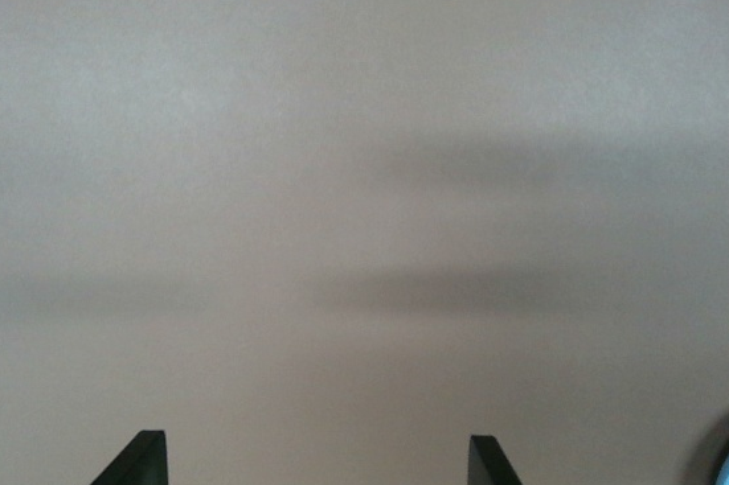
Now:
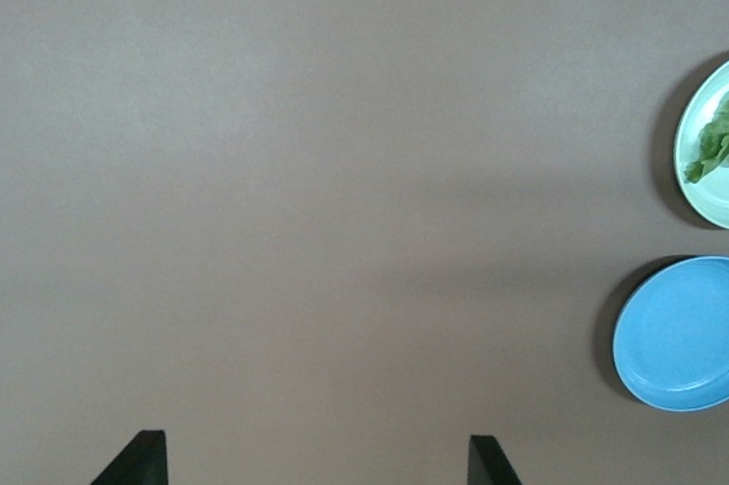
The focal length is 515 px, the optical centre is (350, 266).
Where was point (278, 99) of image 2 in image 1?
[230, 164]
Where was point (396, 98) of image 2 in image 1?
[411, 164]
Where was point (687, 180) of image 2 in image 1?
out of view
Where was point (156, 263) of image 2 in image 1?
[54, 396]
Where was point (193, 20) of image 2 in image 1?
[96, 41]
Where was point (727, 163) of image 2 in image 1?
out of view
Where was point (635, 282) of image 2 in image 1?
out of view
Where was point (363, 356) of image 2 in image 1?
out of view
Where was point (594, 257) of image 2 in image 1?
[693, 389]
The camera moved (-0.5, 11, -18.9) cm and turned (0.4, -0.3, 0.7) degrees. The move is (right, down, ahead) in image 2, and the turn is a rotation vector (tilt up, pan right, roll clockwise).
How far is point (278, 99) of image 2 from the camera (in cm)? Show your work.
Same point in image 1: (230, 164)
Lens distortion: small
Corrected for the turn = (230, 164) rotated by (-0.4, 0.3, -0.7) degrees = (232, 169)
Parallax in y = 169 - 99 = 70 px
Pixels from centre = 169 - 266 = -97 px
Depth = (focal length * move down - pixels from centre * move ahead) / parallax = (515 * 11 - (-97) * (-18.9)) / 70 = (5665 - 1833.3) / 70 = 3831.7 / 70 = 54.7 cm
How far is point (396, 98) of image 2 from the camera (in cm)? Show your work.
Same point in image 1: (411, 164)
Lens distortion: small
Corrected for the turn = (411, 164) rotated by (-0.4, 0.3, -0.7) degrees = (412, 167)
Parallax in y = 167 - 98 = 69 px
Pixels from centre = 167 - 266 = -99 px
Depth = (focal length * move down - pixels from centre * move ahead) / parallax = (515 * 11 - (-99) * (-18.9)) / 69 = (5665 - 1871.1) / 69 = 3793.9 / 69 = 55.0 cm
